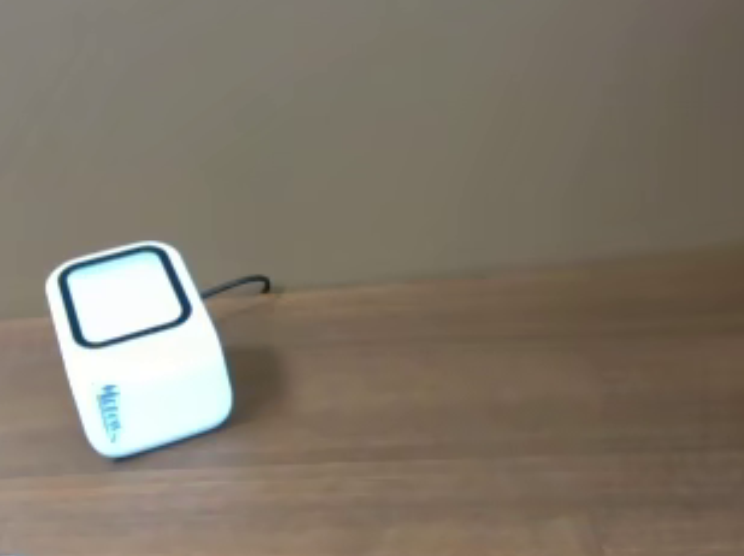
Which way should the white scanner slide to reach the nearer side edge of the photo, right or left?
Left.
Which half of the photo could you skip when looking for the white scanner, left or right?
Right.
